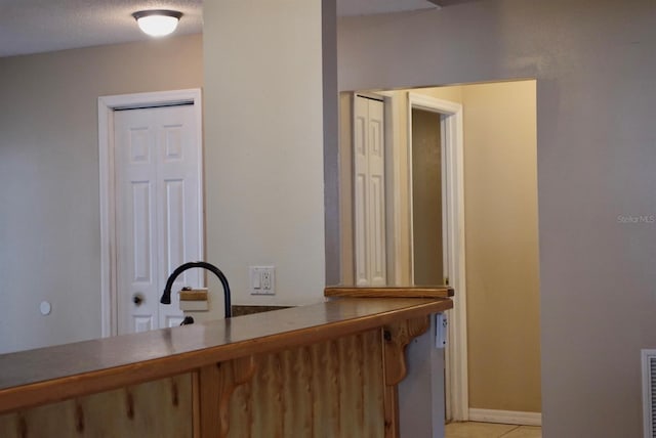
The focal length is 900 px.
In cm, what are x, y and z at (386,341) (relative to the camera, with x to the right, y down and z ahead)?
(19, 40, 292)

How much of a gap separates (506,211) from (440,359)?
3.11 metres

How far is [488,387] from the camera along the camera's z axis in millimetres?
5965

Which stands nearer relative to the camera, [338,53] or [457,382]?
[338,53]

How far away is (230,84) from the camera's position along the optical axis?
3.38m

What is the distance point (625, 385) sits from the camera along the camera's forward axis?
168 inches

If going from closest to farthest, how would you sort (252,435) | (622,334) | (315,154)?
(252,435) < (315,154) < (622,334)

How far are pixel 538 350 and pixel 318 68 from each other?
327 centimetres

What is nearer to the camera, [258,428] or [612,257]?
[258,428]

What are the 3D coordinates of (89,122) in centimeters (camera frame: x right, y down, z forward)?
(-145, -59, 552)

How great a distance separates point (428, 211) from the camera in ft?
20.4

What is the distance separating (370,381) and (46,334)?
332cm

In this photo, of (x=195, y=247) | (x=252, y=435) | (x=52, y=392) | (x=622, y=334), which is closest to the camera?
(x=52, y=392)

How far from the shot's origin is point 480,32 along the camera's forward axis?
179 inches

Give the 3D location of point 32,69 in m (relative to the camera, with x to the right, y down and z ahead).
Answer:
(-1.85, -0.94, 5.66)

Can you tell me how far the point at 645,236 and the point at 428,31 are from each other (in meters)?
1.49

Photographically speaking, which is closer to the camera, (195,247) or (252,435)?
(252,435)

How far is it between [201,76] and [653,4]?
2.49m

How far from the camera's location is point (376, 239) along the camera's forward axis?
17.1 feet

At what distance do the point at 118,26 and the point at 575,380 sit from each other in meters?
3.02

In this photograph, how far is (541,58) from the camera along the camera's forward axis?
4.42 meters

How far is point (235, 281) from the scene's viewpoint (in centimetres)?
337

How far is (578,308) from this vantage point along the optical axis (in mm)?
4375
